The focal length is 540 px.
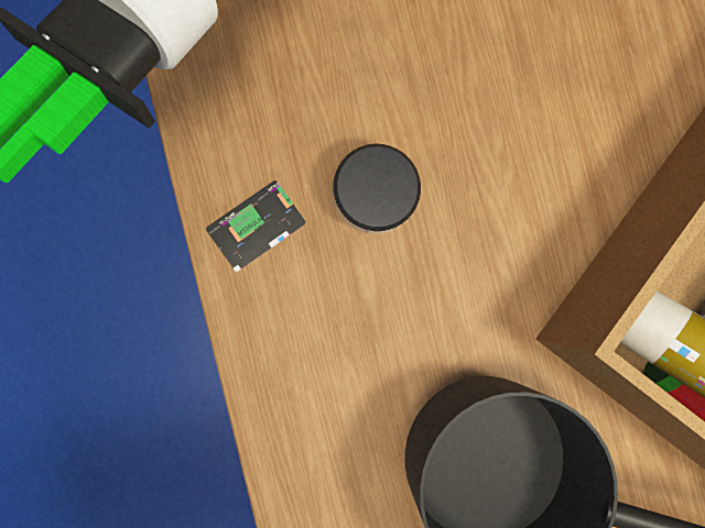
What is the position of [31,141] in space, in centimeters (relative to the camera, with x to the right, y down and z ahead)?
(-17.1, -6.5, 28.9)

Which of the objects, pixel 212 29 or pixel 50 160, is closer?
pixel 212 29

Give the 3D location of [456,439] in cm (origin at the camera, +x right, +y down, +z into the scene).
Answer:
(10.4, 17.6, 54.6)

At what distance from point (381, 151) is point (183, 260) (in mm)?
847

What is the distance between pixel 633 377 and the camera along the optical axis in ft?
1.45

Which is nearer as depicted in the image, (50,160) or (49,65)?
(49,65)

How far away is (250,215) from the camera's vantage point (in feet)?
1.78

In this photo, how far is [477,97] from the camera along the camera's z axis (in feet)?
1.85

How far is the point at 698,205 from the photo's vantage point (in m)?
0.45

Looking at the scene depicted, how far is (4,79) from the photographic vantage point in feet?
0.96

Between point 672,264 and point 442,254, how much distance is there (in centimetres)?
20.3

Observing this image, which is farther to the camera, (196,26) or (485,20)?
(485,20)

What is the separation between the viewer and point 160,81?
54.3 cm

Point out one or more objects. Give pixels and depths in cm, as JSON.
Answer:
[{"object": "card", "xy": [256, 226], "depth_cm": 54.4}, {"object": "can", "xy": [376, 188], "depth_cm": 51.8}]

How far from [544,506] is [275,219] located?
39.7cm

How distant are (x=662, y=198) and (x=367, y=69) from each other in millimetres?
315

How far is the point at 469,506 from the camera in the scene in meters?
0.54

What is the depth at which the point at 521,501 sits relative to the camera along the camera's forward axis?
548mm
